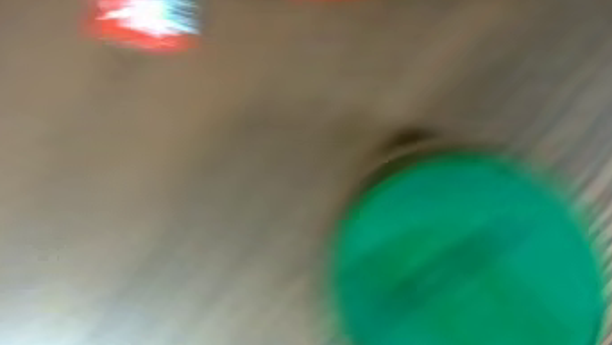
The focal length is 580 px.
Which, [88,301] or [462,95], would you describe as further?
[88,301]

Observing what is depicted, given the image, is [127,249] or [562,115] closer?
[562,115]

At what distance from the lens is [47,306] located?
0.790 ft

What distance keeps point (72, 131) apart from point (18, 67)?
0.034 m

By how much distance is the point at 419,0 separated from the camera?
0.697 ft

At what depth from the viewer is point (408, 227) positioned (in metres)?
0.217

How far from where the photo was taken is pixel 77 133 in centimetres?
23.2

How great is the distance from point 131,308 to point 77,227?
0.130 feet

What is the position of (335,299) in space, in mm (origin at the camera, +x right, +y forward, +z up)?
(11, 224, -49)

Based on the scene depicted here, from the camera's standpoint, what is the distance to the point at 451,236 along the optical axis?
8.47 inches

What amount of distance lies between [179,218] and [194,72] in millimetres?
58

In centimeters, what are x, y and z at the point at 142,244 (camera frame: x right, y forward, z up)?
(-6.6, 23.3, -2.9)

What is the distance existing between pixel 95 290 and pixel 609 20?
0.724ft

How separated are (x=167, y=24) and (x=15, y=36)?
0.220 ft

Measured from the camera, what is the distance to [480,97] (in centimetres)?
21.3

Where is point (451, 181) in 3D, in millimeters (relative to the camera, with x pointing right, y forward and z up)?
(53, 214, -3)

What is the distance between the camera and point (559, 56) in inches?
8.22

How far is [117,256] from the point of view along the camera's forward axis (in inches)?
9.24

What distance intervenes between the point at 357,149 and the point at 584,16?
9.2cm

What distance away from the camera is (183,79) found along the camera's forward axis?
22.5 centimetres

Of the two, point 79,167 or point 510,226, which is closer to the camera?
point 510,226
